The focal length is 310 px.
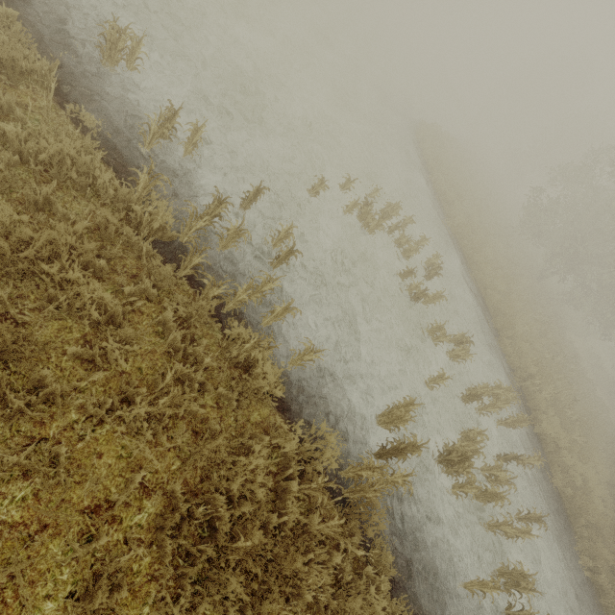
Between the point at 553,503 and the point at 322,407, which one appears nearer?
the point at 322,407

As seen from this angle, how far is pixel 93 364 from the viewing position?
10.5 feet

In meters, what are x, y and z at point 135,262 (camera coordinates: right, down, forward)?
(-2.23, -0.58, 3.97)

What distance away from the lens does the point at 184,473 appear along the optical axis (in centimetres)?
295

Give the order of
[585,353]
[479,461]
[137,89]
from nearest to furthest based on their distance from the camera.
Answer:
[137,89] < [479,461] < [585,353]

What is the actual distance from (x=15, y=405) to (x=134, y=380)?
954 millimetres

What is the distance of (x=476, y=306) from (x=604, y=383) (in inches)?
839

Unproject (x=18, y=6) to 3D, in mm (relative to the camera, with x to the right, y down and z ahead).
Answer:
(-4255, -4439, 4531)

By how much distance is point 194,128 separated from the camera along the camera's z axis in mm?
5027

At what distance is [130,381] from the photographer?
3363mm

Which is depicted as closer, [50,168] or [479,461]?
[50,168]

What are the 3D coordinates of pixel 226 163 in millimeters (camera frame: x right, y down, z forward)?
(-1678, -2969, 6355)

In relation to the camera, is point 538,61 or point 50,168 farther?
point 538,61

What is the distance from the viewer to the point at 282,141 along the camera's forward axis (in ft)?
28.1

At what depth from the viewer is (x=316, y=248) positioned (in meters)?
7.29

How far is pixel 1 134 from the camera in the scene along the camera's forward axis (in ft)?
11.4

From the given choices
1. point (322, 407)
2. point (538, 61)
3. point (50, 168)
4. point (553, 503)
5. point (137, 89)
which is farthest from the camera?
point (538, 61)

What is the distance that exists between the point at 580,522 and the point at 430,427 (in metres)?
7.01

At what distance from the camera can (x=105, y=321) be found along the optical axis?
11.0ft

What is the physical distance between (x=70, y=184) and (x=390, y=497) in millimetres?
6597

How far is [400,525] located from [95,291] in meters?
5.61

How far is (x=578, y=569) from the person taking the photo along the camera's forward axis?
852cm

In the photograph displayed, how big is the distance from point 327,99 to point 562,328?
891 inches
